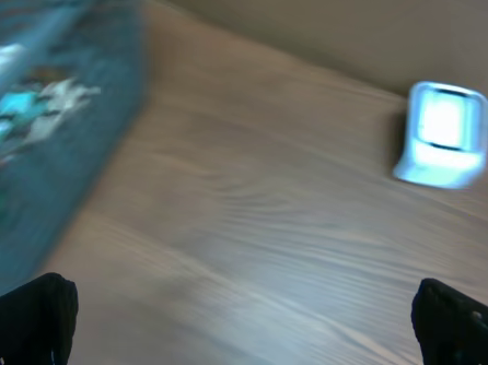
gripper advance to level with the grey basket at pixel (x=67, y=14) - 8 in.
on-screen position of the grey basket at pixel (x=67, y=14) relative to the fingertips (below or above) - Above.
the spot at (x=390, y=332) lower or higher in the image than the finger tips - Lower.
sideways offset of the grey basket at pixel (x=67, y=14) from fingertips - Left 5 in.
